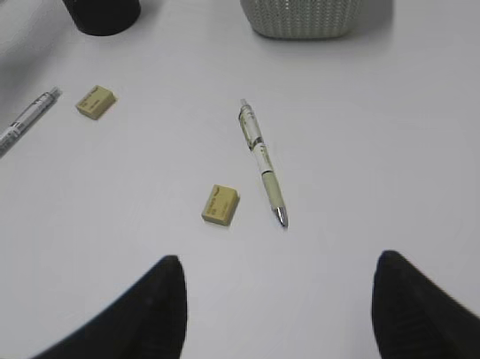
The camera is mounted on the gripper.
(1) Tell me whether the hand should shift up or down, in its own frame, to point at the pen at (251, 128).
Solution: down
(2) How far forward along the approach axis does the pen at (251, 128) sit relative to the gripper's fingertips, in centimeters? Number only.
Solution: 30.7
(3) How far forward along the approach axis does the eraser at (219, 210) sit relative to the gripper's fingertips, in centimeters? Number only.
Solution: 23.2
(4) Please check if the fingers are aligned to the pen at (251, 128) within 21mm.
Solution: no
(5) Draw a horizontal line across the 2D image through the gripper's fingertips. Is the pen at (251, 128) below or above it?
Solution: above
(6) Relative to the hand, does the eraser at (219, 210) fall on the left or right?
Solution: left
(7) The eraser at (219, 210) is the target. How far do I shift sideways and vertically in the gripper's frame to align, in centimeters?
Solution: left 4.8, down 9.0
